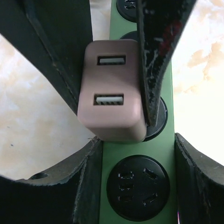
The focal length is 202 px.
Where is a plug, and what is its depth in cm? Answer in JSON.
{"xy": [111, 93], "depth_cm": 8.1}
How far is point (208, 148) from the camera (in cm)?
17.6
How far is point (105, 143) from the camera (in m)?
0.126
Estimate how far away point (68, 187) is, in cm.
6.8
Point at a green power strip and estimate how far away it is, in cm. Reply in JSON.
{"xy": [139, 149], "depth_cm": 12.4}
